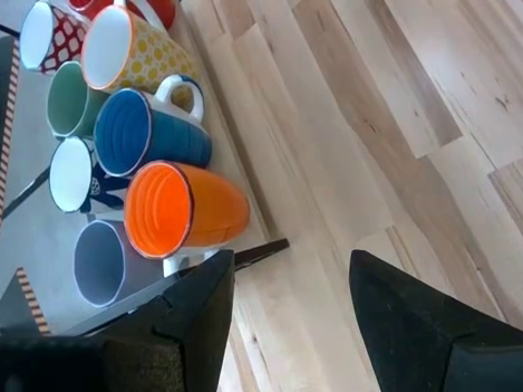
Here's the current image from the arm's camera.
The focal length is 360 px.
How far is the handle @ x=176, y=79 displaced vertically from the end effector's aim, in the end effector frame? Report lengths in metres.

up: 0.05

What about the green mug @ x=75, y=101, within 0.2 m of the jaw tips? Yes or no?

no

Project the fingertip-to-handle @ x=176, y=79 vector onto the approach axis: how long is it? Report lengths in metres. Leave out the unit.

0.27

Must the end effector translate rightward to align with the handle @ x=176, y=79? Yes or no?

no

